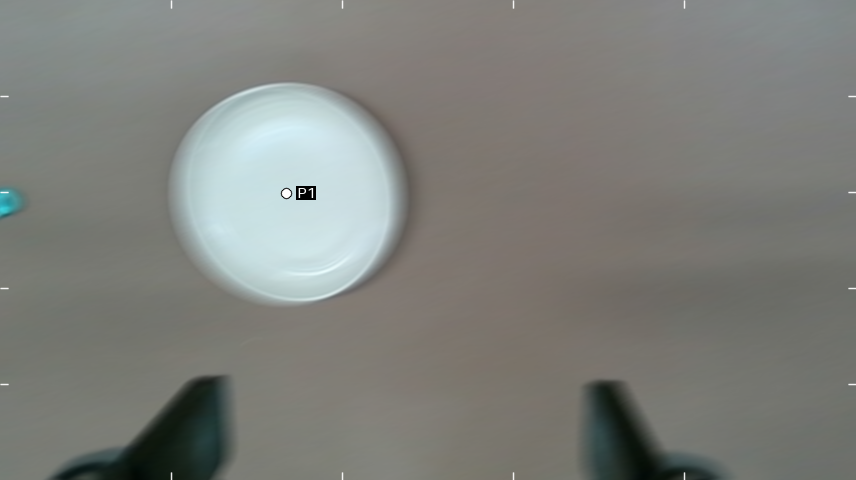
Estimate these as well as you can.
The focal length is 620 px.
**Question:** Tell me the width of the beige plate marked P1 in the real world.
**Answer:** 20.0 cm.

